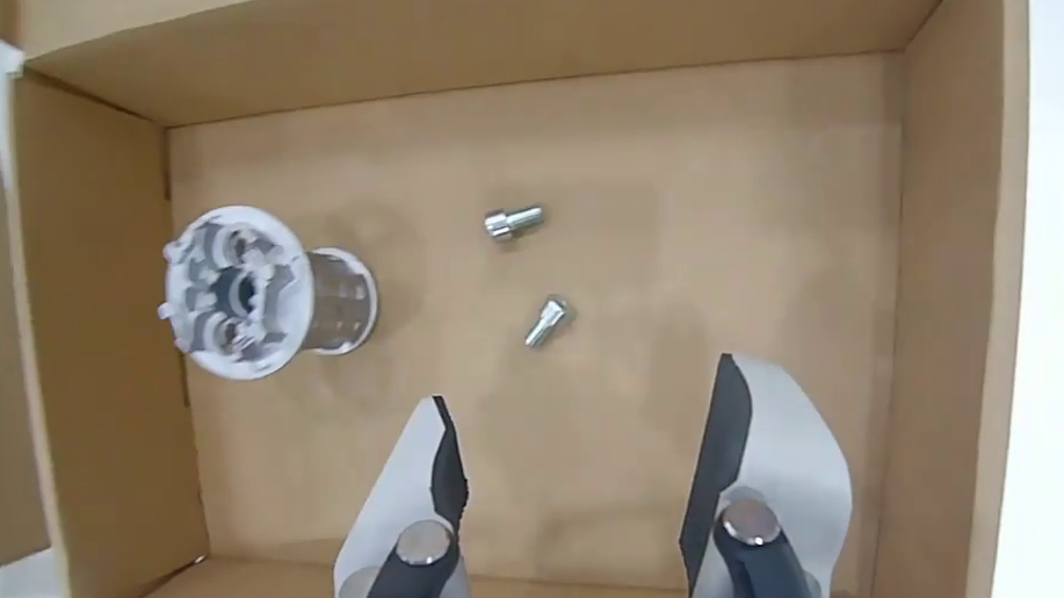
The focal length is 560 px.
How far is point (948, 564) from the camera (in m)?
0.16
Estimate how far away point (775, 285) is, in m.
0.21
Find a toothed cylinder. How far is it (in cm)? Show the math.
Location: (263, 304)
Edge pixels: (225, 379), (295, 235)
Apparent span = sqrt((295 - 225)^2 + (379 - 235)^2) = 160 px
Real span: about 5.6 cm
Depth = focal length * real span / apparent span = 560 * 5.6 / 160 = 19.6 cm
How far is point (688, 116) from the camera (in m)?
0.21
